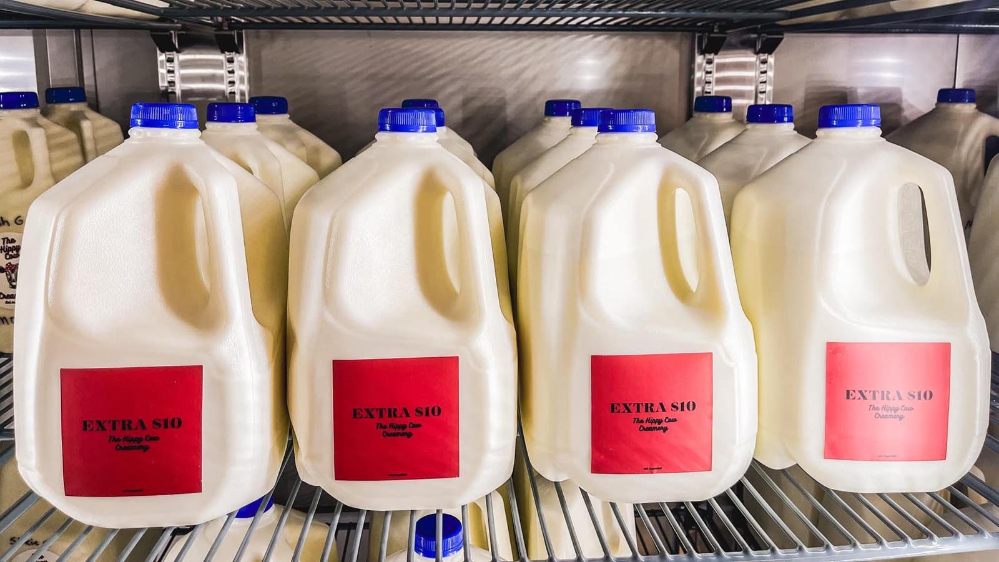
Q1. How wide is the pink label at (131, 431), so I know how far to open the claw? [mm]
A1. 83

Q2. How wide does the milk jug at (152, 334) measure? [mm]
A2. 154

Q3. Sanity check: how long is the blue screw cap at (164, 115) really? [mm]
A3. 39

Q4. Could you tell me how long the milk jug at (152, 334) is in the real world? [mm]
A4. 248

